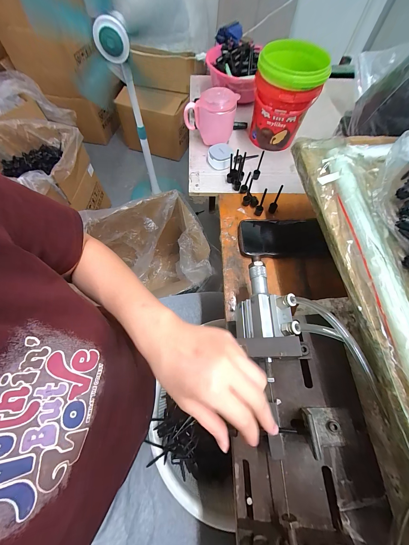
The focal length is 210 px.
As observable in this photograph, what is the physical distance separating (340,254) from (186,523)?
51.5 cm

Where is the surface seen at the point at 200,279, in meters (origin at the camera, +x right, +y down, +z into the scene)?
(-0.013, 0.023, 0.681)

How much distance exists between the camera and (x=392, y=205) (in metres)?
0.27

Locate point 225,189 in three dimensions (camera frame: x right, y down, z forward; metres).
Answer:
(0.046, -0.180, 0.460)

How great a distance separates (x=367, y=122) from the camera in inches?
14.75

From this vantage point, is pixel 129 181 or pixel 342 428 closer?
pixel 342 428

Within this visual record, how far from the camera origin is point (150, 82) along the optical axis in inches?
49.22

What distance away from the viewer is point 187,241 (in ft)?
2.48

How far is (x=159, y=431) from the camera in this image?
1.368 feet

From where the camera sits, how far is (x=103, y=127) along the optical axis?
4.608 feet

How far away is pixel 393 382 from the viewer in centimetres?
18.0

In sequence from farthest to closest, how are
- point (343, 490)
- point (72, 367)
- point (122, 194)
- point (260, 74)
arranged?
point (122, 194)
point (260, 74)
point (343, 490)
point (72, 367)

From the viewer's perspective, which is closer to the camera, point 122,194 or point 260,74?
point 260,74

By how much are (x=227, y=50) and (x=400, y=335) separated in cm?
74.1

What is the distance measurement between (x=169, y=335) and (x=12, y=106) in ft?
5.36

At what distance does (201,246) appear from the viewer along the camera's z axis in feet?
2.39

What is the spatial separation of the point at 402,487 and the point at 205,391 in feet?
0.78

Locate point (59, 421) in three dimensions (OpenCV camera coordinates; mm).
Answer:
(-121, 124, 178)

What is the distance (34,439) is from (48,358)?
0.06 m

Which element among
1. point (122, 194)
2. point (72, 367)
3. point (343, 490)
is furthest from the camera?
point (122, 194)

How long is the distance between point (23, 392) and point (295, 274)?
376 mm

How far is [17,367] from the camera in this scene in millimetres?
155

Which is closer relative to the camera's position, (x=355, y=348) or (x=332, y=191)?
(x=355, y=348)
